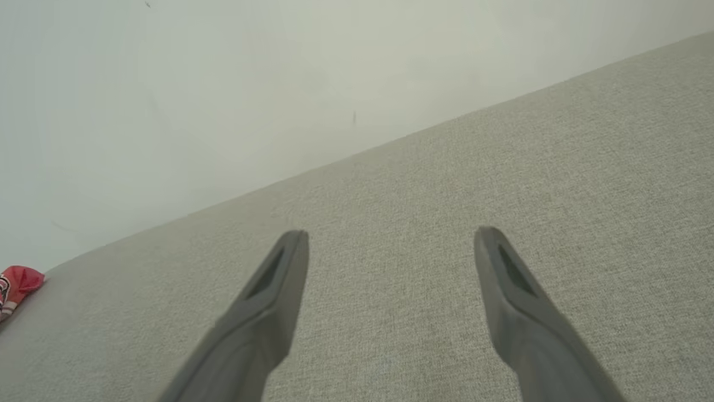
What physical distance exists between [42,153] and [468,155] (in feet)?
2.391

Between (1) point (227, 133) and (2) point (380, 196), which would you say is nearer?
(2) point (380, 196)

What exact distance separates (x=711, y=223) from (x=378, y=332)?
0.189m

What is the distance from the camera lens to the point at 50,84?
68.7 centimetres

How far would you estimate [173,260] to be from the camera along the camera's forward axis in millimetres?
440

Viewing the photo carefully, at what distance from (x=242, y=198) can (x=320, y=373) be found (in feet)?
1.057

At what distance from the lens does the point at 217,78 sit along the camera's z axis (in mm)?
643

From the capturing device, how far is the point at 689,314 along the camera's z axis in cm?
16.4

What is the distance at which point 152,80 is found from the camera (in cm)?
65.9

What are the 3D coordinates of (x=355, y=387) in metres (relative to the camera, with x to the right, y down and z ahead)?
(-0.001, 0.099, 0.216)

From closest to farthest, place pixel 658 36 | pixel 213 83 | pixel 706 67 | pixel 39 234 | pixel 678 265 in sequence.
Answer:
pixel 678 265, pixel 706 67, pixel 658 36, pixel 213 83, pixel 39 234

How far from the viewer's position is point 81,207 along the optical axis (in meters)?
0.789

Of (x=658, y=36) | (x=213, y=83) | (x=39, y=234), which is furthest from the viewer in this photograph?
(x=39, y=234)

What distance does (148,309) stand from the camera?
0.375m

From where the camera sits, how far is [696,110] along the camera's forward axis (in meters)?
0.275

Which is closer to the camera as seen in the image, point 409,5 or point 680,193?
point 680,193

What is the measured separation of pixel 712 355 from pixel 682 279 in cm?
4.1

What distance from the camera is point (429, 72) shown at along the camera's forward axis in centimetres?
59.0

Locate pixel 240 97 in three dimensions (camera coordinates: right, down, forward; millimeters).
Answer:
(-169, -151, 651)

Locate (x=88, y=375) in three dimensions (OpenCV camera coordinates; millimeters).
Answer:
(-208, 136, 335)

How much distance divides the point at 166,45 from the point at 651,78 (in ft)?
1.992

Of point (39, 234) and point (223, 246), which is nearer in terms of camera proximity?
point (223, 246)

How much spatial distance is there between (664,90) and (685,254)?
196 mm
